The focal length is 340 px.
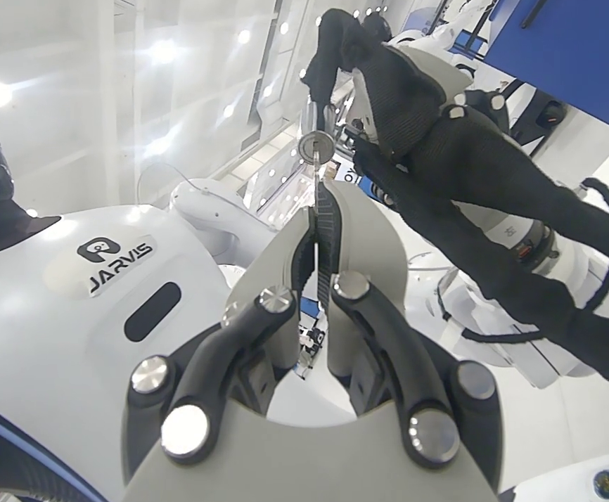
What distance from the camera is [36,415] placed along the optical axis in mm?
257

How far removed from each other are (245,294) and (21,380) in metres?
0.268

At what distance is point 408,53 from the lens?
151mm

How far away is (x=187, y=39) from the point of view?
3.683 m

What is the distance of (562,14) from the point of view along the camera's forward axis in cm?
104.2

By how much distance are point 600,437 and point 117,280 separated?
1210mm

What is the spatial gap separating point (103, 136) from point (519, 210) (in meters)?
4.243

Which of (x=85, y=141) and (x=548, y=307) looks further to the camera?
(x=85, y=141)

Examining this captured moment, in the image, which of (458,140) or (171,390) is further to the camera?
(458,140)

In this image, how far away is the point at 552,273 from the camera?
0.212m

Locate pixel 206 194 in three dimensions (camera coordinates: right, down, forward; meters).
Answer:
(-0.150, -0.090, 0.529)

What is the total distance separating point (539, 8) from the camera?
3.479 feet

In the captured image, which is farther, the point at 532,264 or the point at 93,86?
the point at 93,86

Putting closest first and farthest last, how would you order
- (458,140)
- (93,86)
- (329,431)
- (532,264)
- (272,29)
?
(329,431)
(458,140)
(532,264)
(93,86)
(272,29)

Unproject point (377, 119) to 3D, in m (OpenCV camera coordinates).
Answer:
(0.039, -0.067, 0.165)

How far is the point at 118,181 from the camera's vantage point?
4.046 metres

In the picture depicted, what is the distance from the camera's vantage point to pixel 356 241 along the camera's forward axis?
0.105 metres

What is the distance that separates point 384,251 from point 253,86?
18.937 feet

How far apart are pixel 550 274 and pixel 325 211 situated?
177 millimetres

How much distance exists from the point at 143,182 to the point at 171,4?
85.04 inches

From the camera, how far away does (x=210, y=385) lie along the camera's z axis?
7.1cm

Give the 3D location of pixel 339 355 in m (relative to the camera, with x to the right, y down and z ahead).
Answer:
(0.010, 0.028, 0.097)

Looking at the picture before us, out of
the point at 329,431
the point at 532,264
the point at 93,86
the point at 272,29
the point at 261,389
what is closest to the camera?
the point at 329,431
